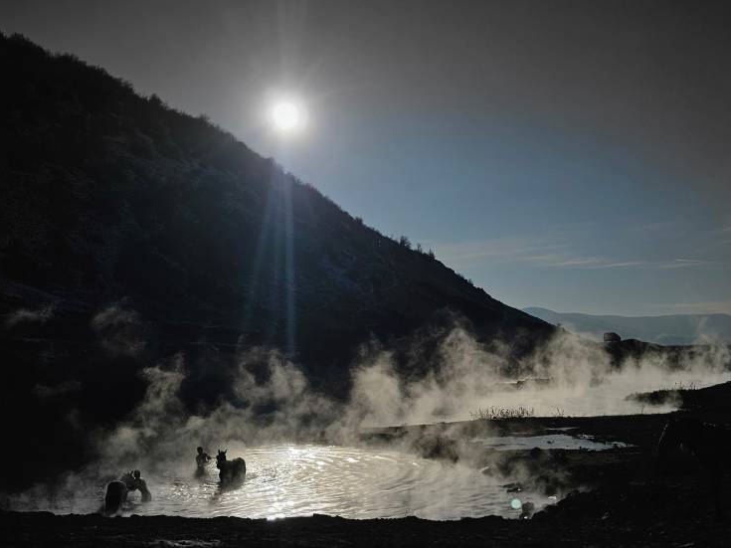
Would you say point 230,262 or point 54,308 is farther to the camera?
point 230,262

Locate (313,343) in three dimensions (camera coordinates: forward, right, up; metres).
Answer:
(41.87, -3.66, -4.98)

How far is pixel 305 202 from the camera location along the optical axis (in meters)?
66.1

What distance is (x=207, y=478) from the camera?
1708 centimetres

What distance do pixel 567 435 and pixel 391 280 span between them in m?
38.8

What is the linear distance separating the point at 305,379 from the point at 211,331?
21.2 ft

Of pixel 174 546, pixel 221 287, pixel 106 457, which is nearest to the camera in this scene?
pixel 174 546

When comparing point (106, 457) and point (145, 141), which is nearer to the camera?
point (106, 457)

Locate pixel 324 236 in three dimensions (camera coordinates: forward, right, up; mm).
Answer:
(61044, -4209, 3936)

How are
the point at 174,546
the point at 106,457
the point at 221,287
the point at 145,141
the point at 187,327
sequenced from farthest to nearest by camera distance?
the point at 145,141 > the point at 221,287 > the point at 187,327 > the point at 106,457 > the point at 174,546

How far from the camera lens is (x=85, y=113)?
5187 centimetres

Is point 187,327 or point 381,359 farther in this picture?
point 381,359

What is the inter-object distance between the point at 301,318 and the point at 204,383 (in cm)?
1612

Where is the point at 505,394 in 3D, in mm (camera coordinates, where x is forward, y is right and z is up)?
(41322, 10069, -8633)

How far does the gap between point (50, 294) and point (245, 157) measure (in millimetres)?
37129

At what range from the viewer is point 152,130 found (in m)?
57.4

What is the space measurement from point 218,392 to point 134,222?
20.0 metres

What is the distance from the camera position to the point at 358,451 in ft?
72.8

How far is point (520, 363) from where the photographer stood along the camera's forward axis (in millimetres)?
57287

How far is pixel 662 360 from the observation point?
206 feet

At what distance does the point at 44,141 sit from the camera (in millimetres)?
44745

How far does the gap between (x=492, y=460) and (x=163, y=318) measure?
24.7m

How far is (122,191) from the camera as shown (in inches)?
1828
